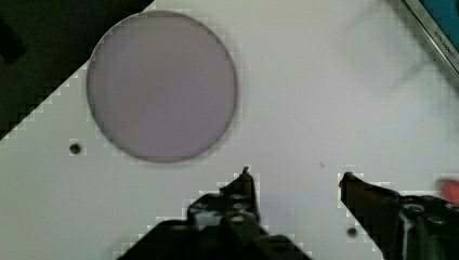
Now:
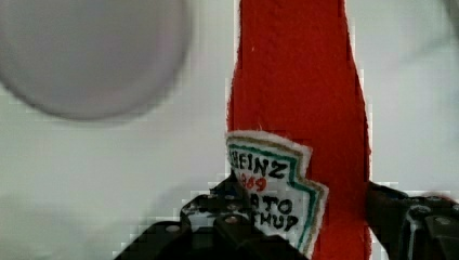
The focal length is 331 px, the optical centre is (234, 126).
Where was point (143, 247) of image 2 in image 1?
on the gripper
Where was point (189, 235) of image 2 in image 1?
on the gripper
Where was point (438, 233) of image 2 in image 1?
on the gripper
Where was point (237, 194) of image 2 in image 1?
on the gripper
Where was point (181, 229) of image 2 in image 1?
on the gripper
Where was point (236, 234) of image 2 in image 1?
on the gripper
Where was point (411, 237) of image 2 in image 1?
on the gripper
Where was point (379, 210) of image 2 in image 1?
on the gripper
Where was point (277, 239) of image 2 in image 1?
on the gripper
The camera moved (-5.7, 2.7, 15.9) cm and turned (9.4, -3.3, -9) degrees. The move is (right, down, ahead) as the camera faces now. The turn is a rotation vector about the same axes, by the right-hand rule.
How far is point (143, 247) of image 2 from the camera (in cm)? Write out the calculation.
In image 1: it moves with the camera, so can't triangulate
Depth by eye ≈ 9.3 cm
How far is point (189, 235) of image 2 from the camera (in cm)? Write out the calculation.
In image 1: it moves with the camera, so can't triangulate
Depth by eye ≈ 10.3 cm
